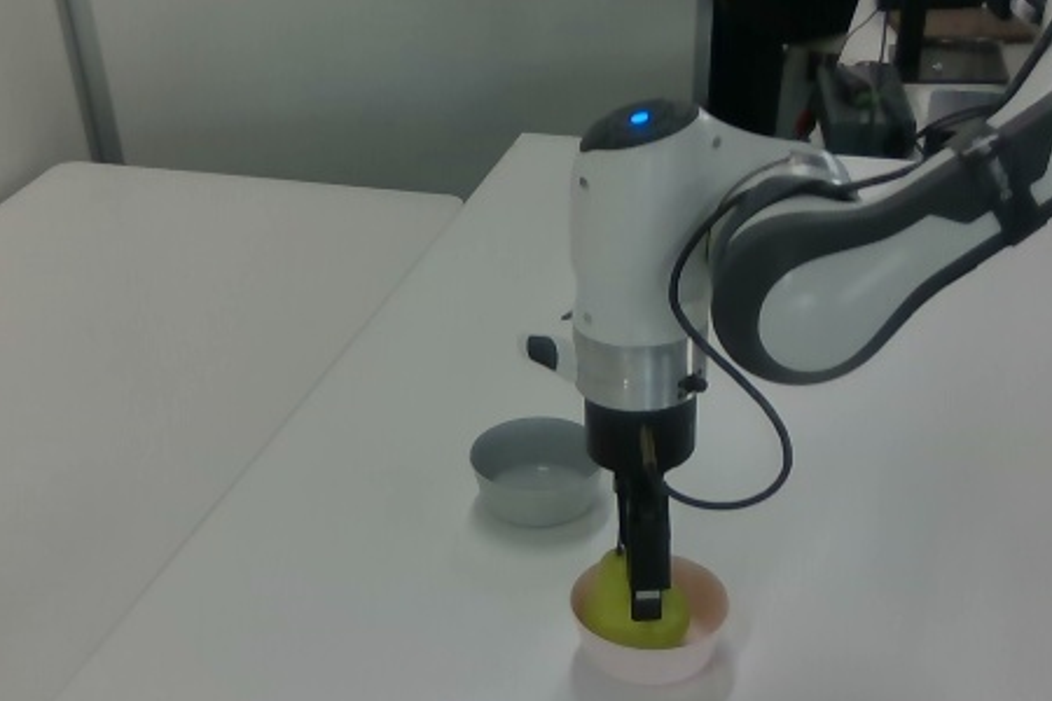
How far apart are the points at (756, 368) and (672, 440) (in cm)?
12.9
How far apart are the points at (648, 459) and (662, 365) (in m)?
0.07
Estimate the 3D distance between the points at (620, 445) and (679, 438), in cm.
3.8
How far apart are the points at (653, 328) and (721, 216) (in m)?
0.08
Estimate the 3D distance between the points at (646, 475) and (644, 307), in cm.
12.6
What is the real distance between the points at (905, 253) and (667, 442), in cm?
21.8
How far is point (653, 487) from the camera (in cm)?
94.7
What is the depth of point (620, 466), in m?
0.94
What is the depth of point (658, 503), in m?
0.95
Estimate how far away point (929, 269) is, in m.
0.77
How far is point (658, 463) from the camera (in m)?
0.94
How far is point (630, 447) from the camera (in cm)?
93.1
